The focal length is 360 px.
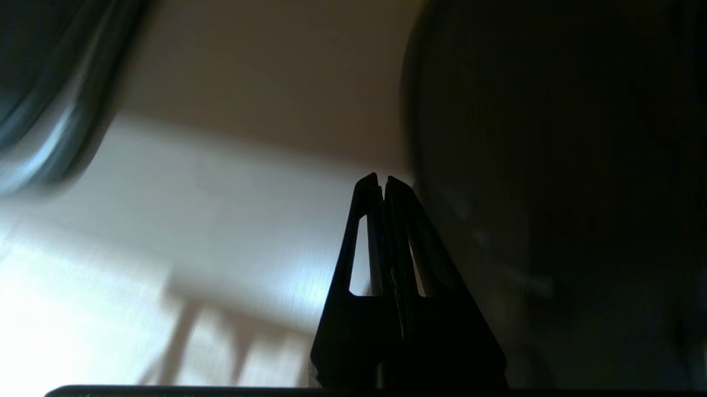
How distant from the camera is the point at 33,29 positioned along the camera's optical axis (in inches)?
6.88

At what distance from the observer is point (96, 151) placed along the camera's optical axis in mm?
210

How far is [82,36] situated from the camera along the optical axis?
0.586ft

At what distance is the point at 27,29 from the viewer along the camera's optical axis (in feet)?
0.57

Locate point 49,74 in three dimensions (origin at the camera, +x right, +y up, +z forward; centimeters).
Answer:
(-15.5, 6.4, 18.0)

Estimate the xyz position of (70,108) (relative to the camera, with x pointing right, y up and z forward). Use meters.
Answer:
(-0.148, 0.048, 0.184)

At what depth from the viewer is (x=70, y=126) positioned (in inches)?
7.45

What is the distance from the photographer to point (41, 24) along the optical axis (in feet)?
0.57

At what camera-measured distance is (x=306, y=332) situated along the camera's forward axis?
23.1 cm

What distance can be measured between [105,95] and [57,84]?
0.02m

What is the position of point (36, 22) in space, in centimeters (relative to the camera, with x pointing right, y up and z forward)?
(-15.7, 8.7, 17.4)

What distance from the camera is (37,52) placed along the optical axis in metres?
0.18

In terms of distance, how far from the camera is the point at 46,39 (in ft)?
0.58
